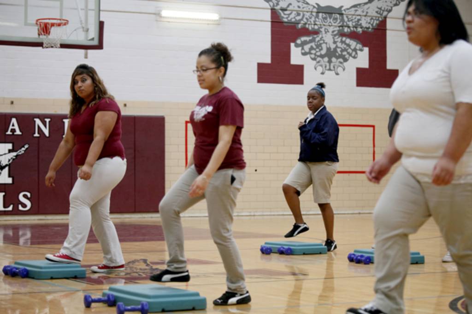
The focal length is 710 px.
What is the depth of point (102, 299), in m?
4.625
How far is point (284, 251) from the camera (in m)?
8.156
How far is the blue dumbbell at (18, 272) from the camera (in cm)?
603.9
